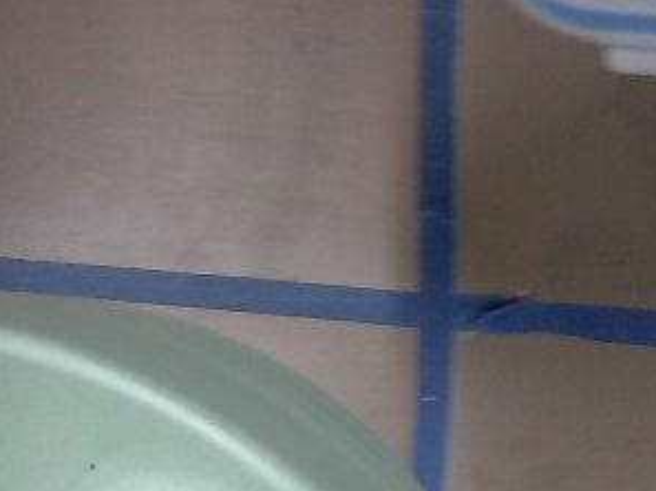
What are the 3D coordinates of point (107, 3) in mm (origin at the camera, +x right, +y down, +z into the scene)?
(-58, -63, 285)

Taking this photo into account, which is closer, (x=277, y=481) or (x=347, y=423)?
(x=277, y=481)

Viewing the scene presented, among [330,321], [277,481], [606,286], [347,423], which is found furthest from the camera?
[330,321]

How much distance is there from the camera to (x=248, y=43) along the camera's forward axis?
277mm

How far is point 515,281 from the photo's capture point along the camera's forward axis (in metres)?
0.27

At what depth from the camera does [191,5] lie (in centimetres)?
27.9

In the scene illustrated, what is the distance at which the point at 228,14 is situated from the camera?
0.908 feet

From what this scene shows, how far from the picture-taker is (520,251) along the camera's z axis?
10.58 inches

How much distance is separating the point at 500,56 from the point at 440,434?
0.10 metres

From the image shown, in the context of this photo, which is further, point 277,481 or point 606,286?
point 606,286

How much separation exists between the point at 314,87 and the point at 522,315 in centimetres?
8.1

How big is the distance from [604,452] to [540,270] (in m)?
0.05

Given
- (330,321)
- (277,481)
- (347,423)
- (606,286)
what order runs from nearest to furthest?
(277,481)
(347,423)
(606,286)
(330,321)

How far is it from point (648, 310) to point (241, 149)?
11.6cm

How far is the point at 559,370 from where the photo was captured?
0.27 meters

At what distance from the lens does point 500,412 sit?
0.28 meters

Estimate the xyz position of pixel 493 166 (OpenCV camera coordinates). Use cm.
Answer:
(4.3, -2.0, 26.6)

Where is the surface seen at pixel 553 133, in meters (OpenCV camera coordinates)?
(0.057, -0.028, 0.261)

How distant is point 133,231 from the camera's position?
29.7 cm

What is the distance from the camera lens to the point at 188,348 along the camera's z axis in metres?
0.16

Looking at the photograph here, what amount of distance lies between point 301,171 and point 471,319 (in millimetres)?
61
